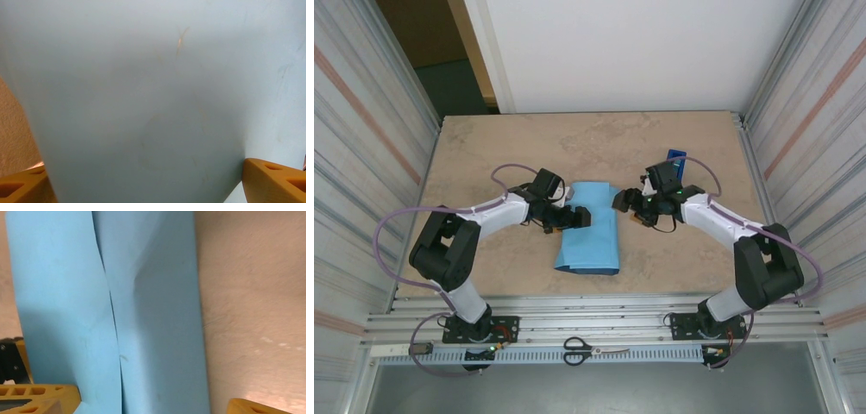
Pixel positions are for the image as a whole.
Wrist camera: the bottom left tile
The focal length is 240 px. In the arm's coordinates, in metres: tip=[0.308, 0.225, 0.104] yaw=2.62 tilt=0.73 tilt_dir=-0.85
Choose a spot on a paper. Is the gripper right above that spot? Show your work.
Paper: at (150, 302)
Spot straight below the gripper: (233, 348)
Offset right in the picture ≈ -0.027 m
Offset up in the picture ≈ 0.037 m
Picture right, in the arm's axes = (cos(yaw), sin(yaw)) = (cos(2.62), sin(2.62)) = (-0.867, 0.498)
Picture up, in the arm's axes = (-sin(yaw), cos(yaw)) = (-0.498, -0.867)
Move = offset right × picture right + offset up × picture up = -0.027 × (-0.867, 0.498) + 0.037 × (-0.498, -0.867) = (0.005, -0.046) m
Goal = tip + move = (0.308, 0.225) + (0.005, -0.046) = (0.313, 0.179) m
Distance to move = √(0.005² + (-0.046)²) = 0.046 m
Lined up (within 0.02 m)? 0.046 ≥ 0.02, so no
